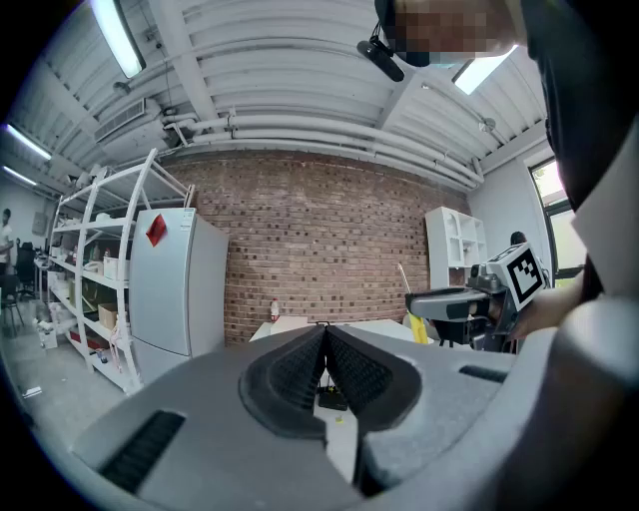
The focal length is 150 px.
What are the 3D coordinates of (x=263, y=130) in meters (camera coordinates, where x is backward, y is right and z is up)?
(-1.211, -0.601, 1.230)

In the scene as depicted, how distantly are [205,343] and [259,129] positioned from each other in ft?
6.476

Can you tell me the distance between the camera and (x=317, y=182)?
152.6 centimetres

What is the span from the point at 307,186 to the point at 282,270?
904mm

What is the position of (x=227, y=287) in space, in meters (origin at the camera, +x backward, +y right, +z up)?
(-1.238, -0.883, -0.325)

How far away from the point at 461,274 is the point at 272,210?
226.4 centimetres

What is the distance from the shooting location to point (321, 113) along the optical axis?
4.360ft

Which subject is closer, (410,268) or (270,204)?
(270,204)

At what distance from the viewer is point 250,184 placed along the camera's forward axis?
55.30 inches

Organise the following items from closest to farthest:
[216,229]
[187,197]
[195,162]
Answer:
[216,229]
[187,197]
[195,162]

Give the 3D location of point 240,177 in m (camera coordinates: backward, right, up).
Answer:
(-1.396, -0.884, 0.808)

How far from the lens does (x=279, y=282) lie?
132.6cm

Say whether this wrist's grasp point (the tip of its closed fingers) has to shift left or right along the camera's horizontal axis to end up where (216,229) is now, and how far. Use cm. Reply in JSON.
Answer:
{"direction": "left", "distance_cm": 80.8}

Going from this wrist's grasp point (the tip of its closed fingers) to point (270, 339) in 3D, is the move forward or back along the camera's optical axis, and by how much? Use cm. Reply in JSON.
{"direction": "back", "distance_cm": 2.8}

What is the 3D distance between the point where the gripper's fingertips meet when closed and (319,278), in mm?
1298

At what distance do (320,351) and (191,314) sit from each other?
102.3cm

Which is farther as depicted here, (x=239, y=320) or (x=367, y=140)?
(x=367, y=140)

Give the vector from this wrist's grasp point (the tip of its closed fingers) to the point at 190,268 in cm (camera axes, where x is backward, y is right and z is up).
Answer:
(-59.6, -77.4, -4.1)

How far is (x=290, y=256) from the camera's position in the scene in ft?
4.510

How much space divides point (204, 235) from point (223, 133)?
1.188 m

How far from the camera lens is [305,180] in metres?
1.508

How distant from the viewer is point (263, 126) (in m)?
1.261

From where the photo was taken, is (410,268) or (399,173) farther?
(399,173)

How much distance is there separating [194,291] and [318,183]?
57.24 inches

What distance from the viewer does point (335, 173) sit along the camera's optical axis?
5.190 ft

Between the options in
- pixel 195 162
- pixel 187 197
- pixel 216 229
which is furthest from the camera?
pixel 195 162

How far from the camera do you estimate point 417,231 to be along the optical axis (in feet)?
5.451
